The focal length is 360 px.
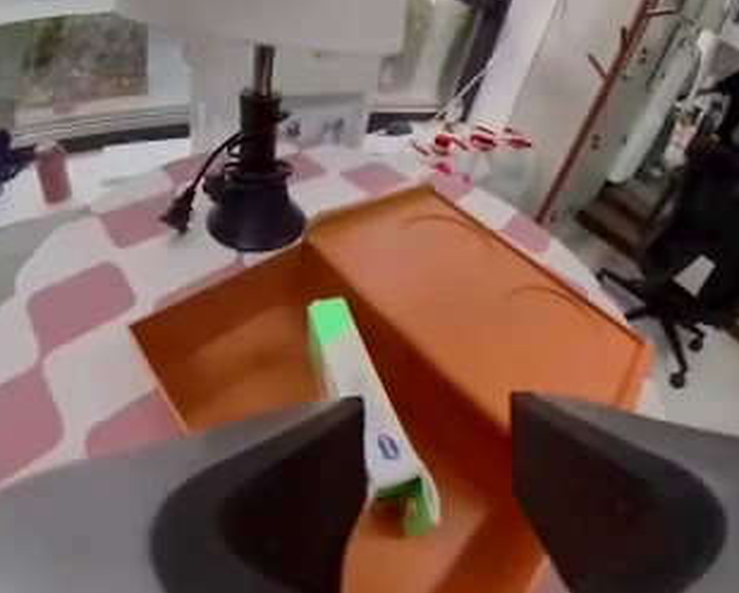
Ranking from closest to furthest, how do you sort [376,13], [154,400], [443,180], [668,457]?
[668,457] < [376,13] < [154,400] < [443,180]

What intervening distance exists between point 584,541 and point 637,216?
102.81 inches

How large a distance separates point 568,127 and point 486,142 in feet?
1.47

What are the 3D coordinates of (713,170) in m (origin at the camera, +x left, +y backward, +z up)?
(-1.025, -0.728, 0.340)

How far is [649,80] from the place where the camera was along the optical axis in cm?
132.6

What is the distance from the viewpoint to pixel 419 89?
1.70m

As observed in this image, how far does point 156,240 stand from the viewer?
0.32m

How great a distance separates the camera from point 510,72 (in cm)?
144.7

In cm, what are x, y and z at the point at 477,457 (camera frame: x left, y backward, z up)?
(-6.0, -20.5, -9.8)

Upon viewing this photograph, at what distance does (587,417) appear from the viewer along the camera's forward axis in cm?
8.2

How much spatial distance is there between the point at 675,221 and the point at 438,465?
133.7cm

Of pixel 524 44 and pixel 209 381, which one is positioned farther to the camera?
pixel 524 44

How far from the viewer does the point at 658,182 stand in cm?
240.2

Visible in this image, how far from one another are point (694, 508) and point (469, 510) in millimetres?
186

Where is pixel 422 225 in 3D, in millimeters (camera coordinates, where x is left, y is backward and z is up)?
(-43, -291, 58)

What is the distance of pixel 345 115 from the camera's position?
26.99 inches

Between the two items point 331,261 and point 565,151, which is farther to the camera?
point 565,151

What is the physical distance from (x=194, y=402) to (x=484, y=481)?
7.32 inches

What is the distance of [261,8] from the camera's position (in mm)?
144

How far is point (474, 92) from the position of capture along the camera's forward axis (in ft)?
5.39

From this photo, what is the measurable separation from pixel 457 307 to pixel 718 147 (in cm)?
112.9

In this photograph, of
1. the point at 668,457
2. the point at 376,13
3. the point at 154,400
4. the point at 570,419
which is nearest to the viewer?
the point at 668,457

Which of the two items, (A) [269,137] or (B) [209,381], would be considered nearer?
(B) [209,381]
